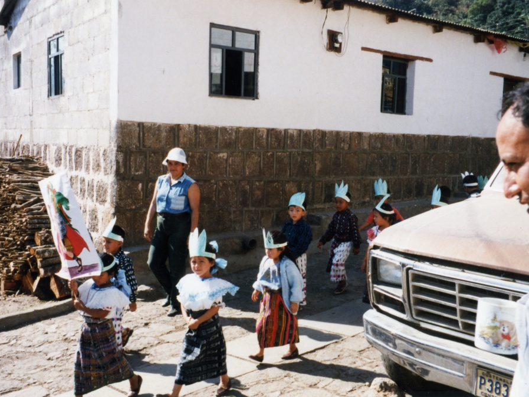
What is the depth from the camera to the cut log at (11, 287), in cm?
808.6
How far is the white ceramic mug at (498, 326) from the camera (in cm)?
284.6
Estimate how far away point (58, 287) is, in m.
7.330
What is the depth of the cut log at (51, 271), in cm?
750.4
